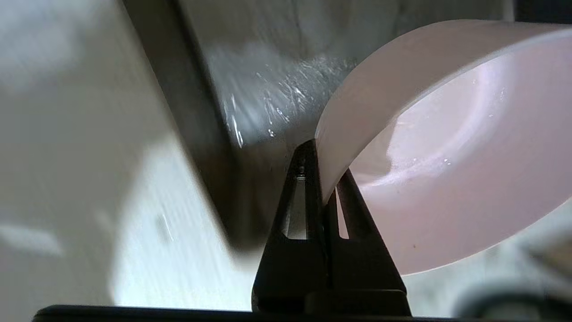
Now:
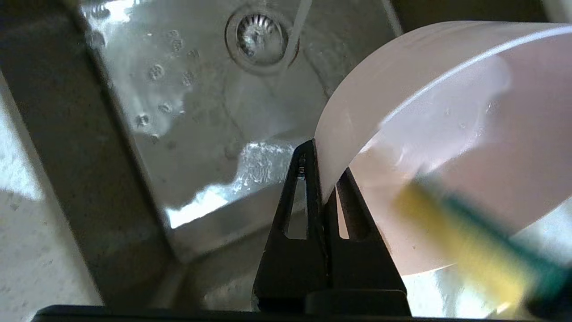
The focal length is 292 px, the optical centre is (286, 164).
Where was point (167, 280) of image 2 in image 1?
[235, 186]
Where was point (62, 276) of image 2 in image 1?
[185, 185]
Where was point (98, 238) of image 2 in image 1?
[197, 152]
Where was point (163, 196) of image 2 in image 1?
[225, 108]
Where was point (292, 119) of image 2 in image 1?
[357, 38]
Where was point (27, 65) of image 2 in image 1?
out of view
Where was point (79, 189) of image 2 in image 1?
[180, 107]
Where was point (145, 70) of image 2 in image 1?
out of view
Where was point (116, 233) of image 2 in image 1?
[204, 147]
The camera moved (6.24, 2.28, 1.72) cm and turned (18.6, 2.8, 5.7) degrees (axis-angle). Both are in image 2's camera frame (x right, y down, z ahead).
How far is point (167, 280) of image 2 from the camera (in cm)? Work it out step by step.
Match in image 1: (235, 186)
Lens distortion: small
With the camera's turn undone = (235, 186) rotated by (-18.6, -2.8, -5.7) degrees = (223, 294)
Parallax in x = 223 − 167 = 56 px
Pixels from centre = 223 − 286 = -63 px
Depth = (focal length × move right − pixels from centre × move ahead) ÷ parallax = (292 × 6.24 − (-63) × 1.72) ÷ 56 = (1822.08 − (-108.36)) ÷ 56 = 1930.44 ÷ 56 = 34.5 cm
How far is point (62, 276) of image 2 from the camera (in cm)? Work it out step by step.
Match in image 1: (185, 185)
Lens distortion: small
With the camera's turn undone = (185, 185) rotated by (-18.6, -2.8, -5.7) degrees = (167, 300)
Parallax in x = 167 − 62 = 105 px
Pixels from centre = 167 − 286 = -119 px
Depth = (focal length × move right − pixels from centre × move ahead) ÷ parallax = (292 × 6.24 − (-119) × 1.72) ÷ 105 = (1822.08 − (-204.68)) ÷ 105 = 2026.76 ÷ 105 = 19.3 cm
